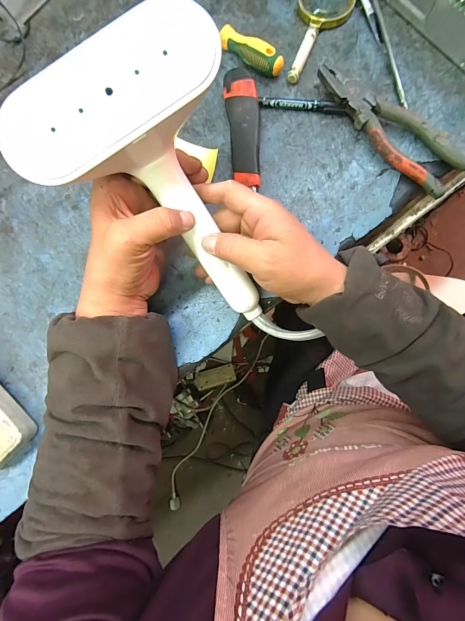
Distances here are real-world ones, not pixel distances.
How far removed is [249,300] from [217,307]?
0.150 feet

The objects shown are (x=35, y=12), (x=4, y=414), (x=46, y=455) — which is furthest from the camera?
(x=35, y=12)

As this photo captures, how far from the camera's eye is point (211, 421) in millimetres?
1130

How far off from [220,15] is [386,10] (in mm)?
207

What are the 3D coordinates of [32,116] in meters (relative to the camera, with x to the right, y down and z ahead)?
(-0.135, -0.131, 0.207)

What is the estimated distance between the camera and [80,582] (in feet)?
0.77

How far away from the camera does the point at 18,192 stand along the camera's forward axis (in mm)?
391

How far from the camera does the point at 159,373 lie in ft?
0.99

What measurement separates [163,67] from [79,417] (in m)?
0.28

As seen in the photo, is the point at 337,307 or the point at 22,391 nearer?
the point at 337,307

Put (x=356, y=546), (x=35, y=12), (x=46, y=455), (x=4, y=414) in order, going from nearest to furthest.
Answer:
(x=356, y=546)
(x=46, y=455)
(x=4, y=414)
(x=35, y=12)

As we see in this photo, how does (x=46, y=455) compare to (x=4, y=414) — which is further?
(x=4, y=414)

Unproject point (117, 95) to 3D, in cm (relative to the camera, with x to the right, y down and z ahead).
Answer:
(-7.9, -14.8, 20.8)

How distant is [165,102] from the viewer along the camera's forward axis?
21.1 cm

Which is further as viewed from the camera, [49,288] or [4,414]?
[49,288]

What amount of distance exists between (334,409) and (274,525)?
0.20 metres

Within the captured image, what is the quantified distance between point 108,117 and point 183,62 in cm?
6.3

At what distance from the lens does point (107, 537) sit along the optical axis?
0.27m

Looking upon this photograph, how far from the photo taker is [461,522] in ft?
0.57

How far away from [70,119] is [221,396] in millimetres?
1014

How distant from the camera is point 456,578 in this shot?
0.17 metres

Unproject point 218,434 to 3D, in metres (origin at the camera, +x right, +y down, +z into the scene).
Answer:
(-0.050, 0.448, 1.128)

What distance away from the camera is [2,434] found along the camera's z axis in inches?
12.65
